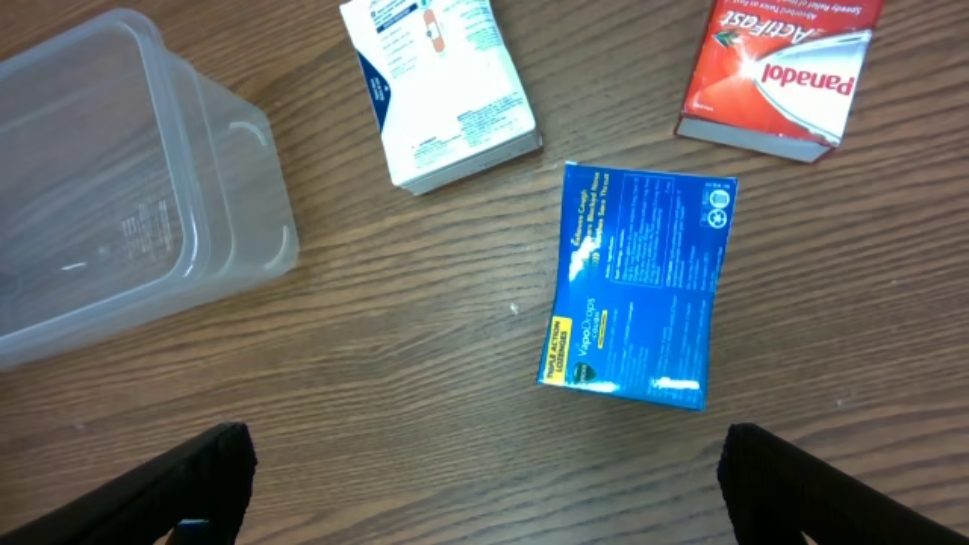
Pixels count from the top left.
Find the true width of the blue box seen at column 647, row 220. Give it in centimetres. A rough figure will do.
7 cm

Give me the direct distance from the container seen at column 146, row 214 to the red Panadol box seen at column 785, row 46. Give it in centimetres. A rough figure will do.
39 cm

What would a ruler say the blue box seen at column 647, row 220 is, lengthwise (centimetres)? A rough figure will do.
11 cm

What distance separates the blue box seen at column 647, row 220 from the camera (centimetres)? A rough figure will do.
23 cm

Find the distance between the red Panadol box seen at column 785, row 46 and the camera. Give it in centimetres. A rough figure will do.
22 cm

